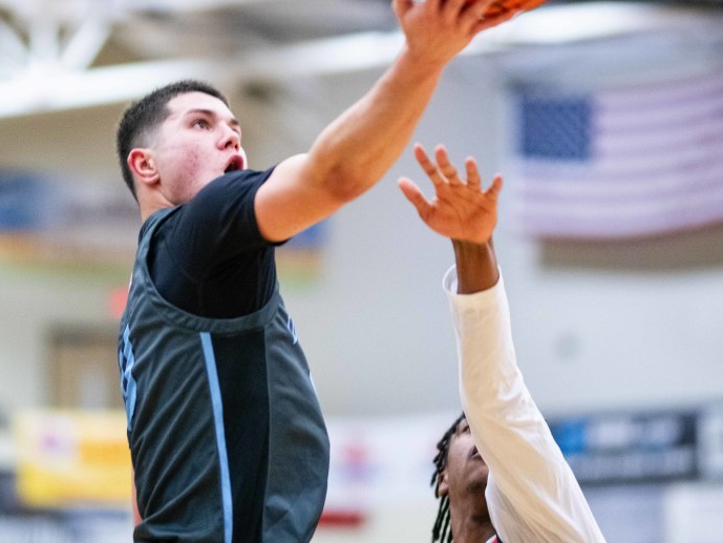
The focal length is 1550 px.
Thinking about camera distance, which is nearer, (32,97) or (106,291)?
(32,97)

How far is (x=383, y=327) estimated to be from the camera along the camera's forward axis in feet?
63.7

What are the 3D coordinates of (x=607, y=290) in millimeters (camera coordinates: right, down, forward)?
(2849, 218, 18067)

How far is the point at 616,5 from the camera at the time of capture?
1555cm

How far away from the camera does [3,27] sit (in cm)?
1896

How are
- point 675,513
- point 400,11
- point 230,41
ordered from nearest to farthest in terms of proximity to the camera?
1. point 400,11
2. point 675,513
3. point 230,41

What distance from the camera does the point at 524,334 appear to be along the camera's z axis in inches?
728

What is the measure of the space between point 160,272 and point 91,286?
18.0 meters

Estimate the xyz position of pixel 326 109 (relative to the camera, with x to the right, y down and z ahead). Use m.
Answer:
(-0.45, -2.12, 20.28)

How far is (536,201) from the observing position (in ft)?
56.5

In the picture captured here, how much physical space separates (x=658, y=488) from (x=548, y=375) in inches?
130

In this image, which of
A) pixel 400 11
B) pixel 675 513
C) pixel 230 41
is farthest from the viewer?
pixel 230 41

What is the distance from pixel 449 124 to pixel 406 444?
4754 mm

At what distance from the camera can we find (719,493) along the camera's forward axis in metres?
15.0

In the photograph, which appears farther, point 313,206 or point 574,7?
point 574,7

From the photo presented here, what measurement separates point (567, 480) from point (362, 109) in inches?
44.4

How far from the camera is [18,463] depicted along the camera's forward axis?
18.0m

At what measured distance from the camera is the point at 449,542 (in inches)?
173

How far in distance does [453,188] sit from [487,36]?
42.1 feet

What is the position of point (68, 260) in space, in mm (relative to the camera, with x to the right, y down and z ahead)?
(-3857, -138, 20451)

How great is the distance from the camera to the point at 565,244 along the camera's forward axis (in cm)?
1805

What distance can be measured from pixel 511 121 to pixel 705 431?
4.54 metres

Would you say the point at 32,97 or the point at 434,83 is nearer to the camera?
the point at 434,83
